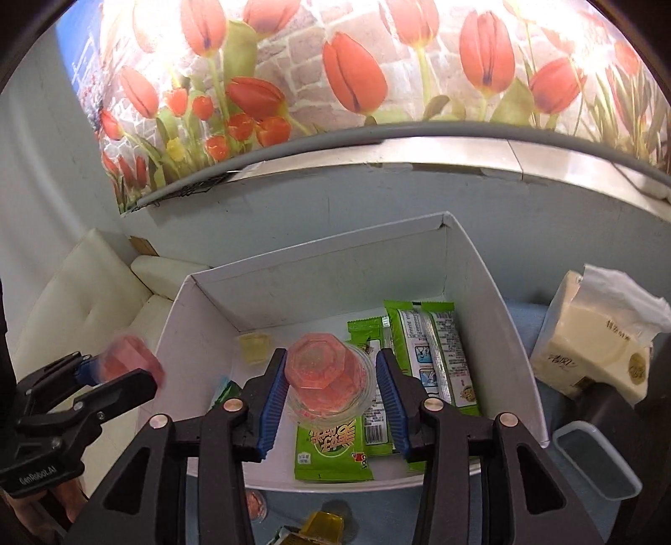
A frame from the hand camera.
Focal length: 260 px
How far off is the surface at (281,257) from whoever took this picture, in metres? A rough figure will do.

0.25 m

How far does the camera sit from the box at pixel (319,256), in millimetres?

247 mm

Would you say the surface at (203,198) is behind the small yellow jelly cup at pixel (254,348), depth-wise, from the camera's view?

Yep

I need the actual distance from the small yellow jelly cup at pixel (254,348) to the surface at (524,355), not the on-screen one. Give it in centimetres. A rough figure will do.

28 cm

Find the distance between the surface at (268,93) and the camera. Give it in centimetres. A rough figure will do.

24 cm

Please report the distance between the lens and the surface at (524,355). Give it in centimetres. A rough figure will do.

11 cm

